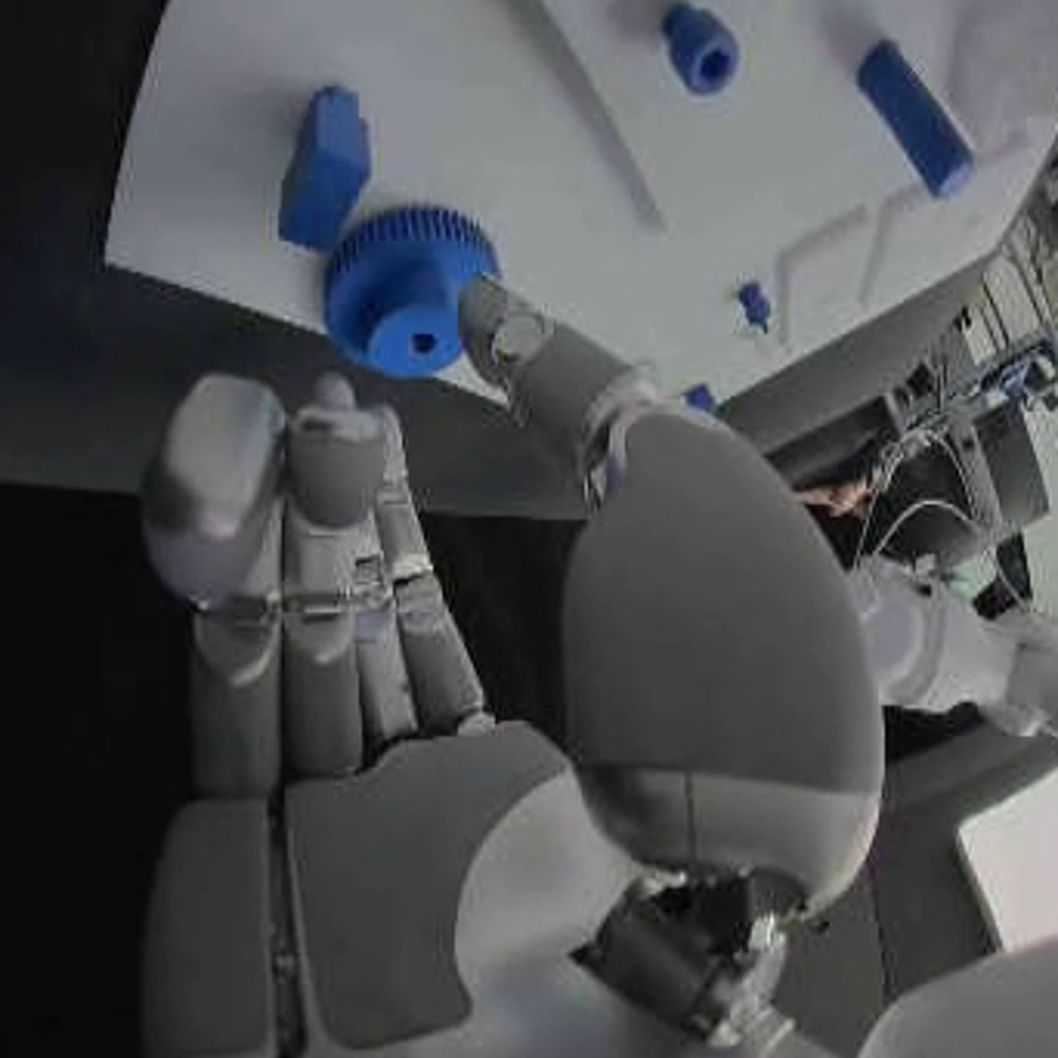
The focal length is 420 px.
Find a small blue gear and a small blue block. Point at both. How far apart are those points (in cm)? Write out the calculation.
Small blue gear: pixel (397, 279), depth ~ 11.2 cm
Small blue block: pixel (323, 180), depth ~ 6.7 cm
Difference across the image ~ 0.5 cm
Depth difference = 11.2 - 6.7 = 4.5 cm
Distance = sqrt(difference across the image**2 + depth difference**2) = sqrt(0.5**2 + 4.5**2) = 4.5 cm
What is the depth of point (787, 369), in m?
0.309
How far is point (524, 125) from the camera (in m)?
0.095
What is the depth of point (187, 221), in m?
0.086
